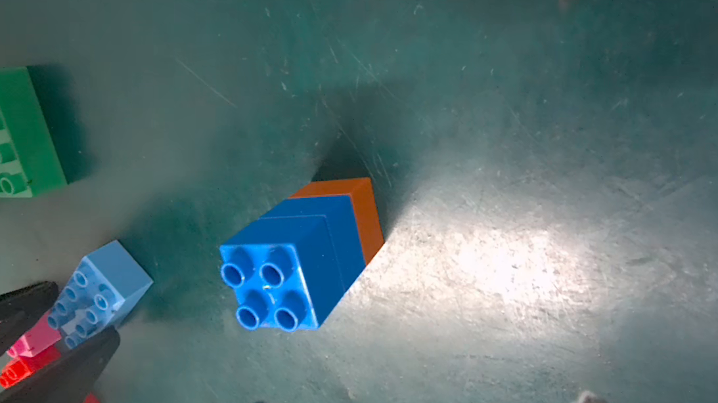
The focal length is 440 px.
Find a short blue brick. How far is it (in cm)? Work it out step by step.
Pixel: (280, 270)
Edges: (234, 289), (336, 259)
Span in pixels = sqrt((336 - 234)^2 + (289 - 259)^2) = 106 px
True span: about 3.8 cm
Distance = focal length * true span / span in pixels = 440 * 3.8 / 106 = 15.8 cm
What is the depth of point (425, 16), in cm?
17.0
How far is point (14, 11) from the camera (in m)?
0.239
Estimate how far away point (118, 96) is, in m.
0.232
